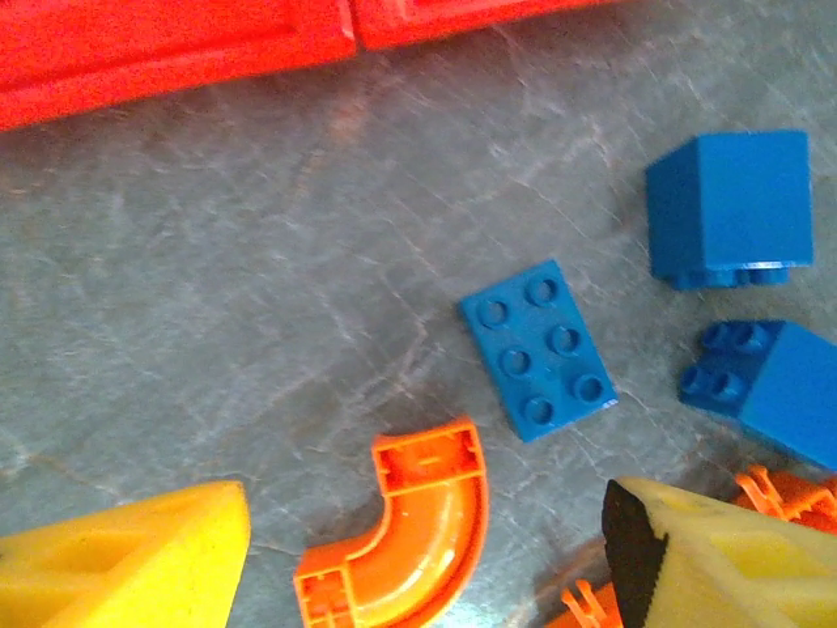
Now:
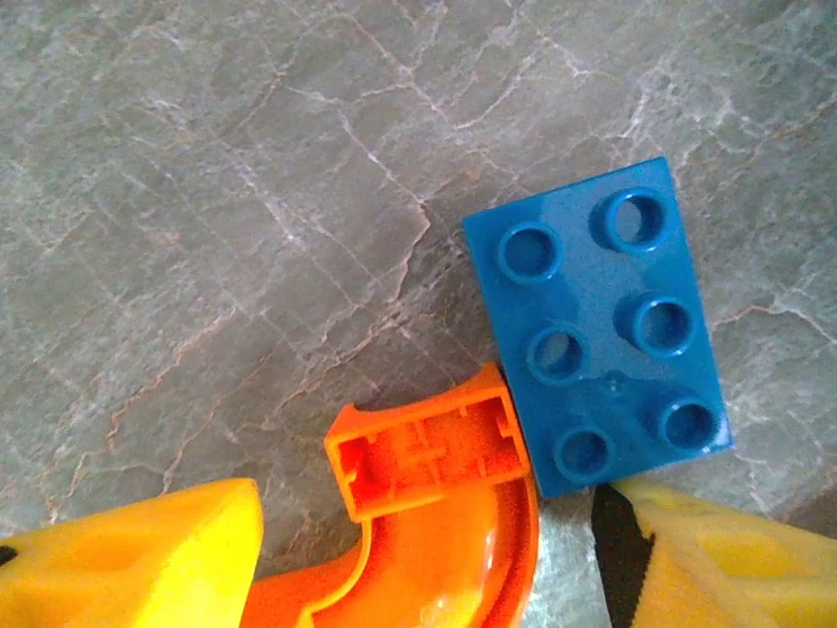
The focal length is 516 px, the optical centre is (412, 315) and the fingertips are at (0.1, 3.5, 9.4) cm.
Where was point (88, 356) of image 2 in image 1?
[213, 401]
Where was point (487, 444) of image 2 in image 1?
[461, 456]
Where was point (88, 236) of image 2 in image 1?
[224, 328]
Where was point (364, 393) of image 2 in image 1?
[382, 430]
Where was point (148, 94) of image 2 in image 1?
[271, 251]
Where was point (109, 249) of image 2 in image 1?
[236, 337]
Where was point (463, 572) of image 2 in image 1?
[443, 535]
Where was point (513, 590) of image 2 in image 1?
[472, 550]
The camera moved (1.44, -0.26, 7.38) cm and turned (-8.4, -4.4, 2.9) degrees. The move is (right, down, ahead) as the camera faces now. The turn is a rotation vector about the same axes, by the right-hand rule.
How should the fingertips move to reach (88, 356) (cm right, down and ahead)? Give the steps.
Match in image 1: (213, 401)
Lens distortion: small
Without the rotation = (213, 401) rotated by (8.4, 4.4, -2.9) degrees = (262, 332)
Parallax in x = 262 − 88 = 174 px
Pixels from centre = 262 − 412 = -150 px
Depth = (focal length × move right − pixels from centre × move ahead) ÷ parallax = (516 × 1.44 − (-150) × 7.38) ÷ 174 = (743.04 − (-1107)) ÷ 174 = 1850.04 ÷ 174 = 10.6 cm
Right of the camera = (x − centre x) × depth ÷ focal length = (88 − 412) × 10.6 ÷ 516 = -6.7 cm
Down from the camera = (y − centre y) × depth ÷ focal length = (356 − 315) × 10.6 ÷ 516 = 0.8 cm
From the fingertips = (right, down, depth) − fingertips = (-6.7, 0.8, 10.6) − (0.1, 3.5, 9.4) = (-6.8, -2.7, 1.2) cm
Is that point where the fingertips would close? no
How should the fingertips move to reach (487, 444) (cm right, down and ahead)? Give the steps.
Match in image 1: (461, 456)
Lens distortion: small
Without the rotation = (461, 456) rotated by (8.4, 4.4, -2.9) degrees = (505, 375)
Parallax in y = 375 − 444 = -69 px
Pixels from centre = 375 − 315 = 60 px
Depth = (focal length × move down − pixels from centre × move ahead) ÷ parallax = (516 × (-0.26) − 60 × 7.38) ÷ (-69) = (-134.16 − 442.8) ÷ (-69) = -576.96 ÷ (-69) = 8.4 cm
Right of the camera = (x − centre x) × depth ÷ focal length = (487 − 412) × 8.4 ÷ 516 = 1.2 cm
Down from the camera = (y − centre y) × depth ÷ focal length = (444 − 315) × 8.4 ÷ 516 = 2.1 cm
From the fingertips = (right, down, depth) − fingertips = (1.2, 2.1, 8.4) − (0.1, 3.5, 9.4) = (1.1, -1.4, -1.0) cm
Is that point where the fingertips would close? maybe
